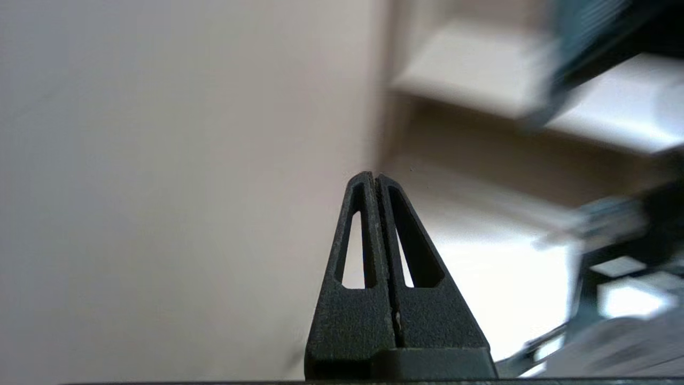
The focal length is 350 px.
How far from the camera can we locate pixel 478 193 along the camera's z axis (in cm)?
118.6

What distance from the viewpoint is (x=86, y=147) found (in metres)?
0.242

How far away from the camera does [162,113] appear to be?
0.961ft

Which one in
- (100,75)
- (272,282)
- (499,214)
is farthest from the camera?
(499,214)

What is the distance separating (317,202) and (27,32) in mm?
538

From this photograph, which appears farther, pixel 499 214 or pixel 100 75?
pixel 499 214

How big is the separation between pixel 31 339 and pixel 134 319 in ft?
0.284

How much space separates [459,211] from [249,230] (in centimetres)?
84.8

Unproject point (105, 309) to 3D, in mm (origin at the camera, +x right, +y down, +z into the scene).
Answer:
(-202, 98, 295)

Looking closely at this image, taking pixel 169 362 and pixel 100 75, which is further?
pixel 169 362

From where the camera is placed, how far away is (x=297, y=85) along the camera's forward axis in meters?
0.502

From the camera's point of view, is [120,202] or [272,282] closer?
[120,202]

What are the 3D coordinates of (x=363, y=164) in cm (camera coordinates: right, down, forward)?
(6.0, -8.7, 97.4)

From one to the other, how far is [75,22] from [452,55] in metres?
1.067

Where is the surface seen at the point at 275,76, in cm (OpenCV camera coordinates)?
(-8.4, -15.0, 44.1)

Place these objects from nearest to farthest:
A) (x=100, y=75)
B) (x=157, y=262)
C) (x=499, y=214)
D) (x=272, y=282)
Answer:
(x=100, y=75), (x=157, y=262), (x=272, y=282), (x=499, y=214)

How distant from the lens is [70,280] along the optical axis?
0.259m

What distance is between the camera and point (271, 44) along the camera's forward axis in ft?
1.355

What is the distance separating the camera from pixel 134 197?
0.290m

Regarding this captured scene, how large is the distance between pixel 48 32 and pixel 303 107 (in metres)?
0.355

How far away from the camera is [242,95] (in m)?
0.387

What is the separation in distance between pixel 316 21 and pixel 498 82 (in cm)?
71.6

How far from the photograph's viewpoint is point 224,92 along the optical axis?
359 millimetres
